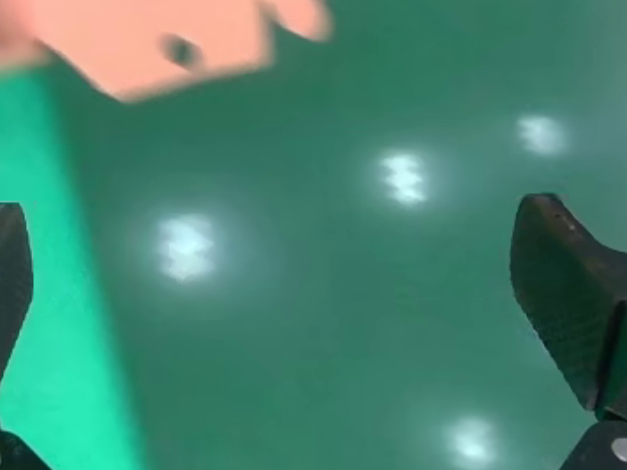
Q1. Estimate the distance that separates the surface at (258, 293) and the surface at (51, 400).
A1. 19.1 centimetres.

Q2. What is the distance between the camera and the surface at (51, 400)?
A2. 47.7 centimetres.

Q3. which one closer to camera, the surface at (374, 270) or the surface at (258, 293)?
A3. The surface at (258, 293).

Q4. Please compute the straight-line distance between the surface at (444, 411) and the surface at (258, 315).
A4. 25.5 centimetres.

Q5. How far are the surface at (95, 449) and the surface at (374, 270) from each other?
A5. 31.5 centimetres.

